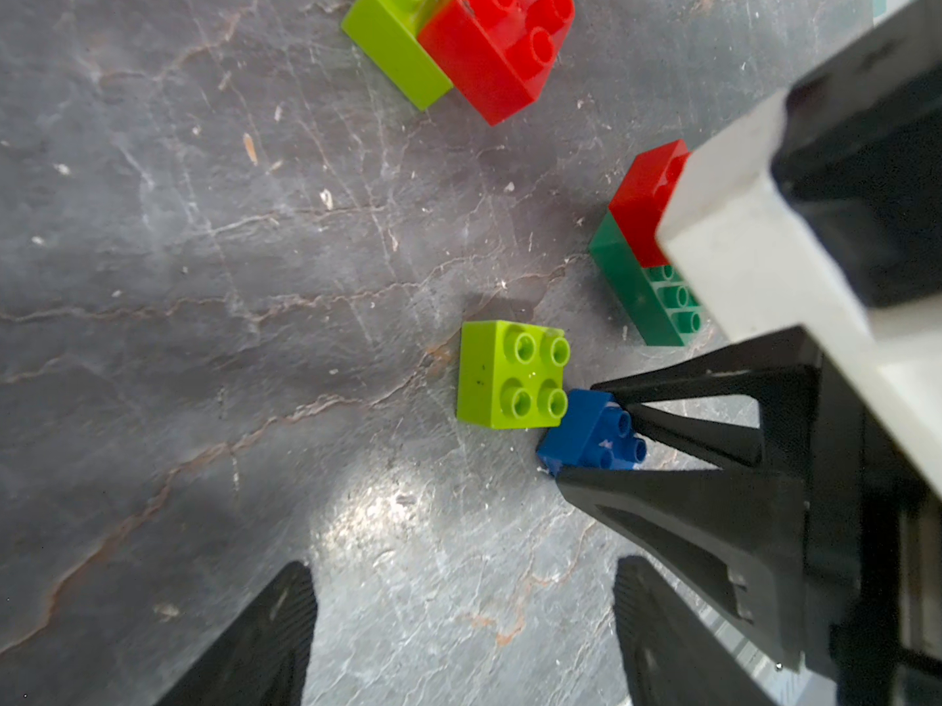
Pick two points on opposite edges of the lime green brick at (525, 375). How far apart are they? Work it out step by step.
Real size ≈ 3.6 cm
Edges: (458, 372), (562, 378)
Size in pixels = √((562 - 458)² + (378 - 372)²) = 104 px
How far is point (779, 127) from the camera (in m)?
0.07
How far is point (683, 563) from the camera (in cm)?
14.2
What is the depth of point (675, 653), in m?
0.07
